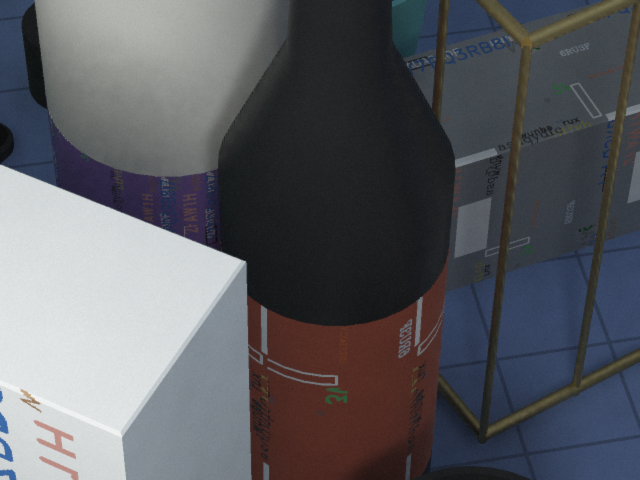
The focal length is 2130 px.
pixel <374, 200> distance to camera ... 65 cm
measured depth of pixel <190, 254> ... 53 cm
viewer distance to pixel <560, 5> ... 101 cm
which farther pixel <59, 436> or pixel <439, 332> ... pixel <439, 332>
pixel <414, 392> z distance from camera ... 73 cm
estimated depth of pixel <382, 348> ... 70 cm
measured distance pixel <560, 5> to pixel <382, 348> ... 36 cm
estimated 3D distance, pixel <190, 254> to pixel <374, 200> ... 13 cm
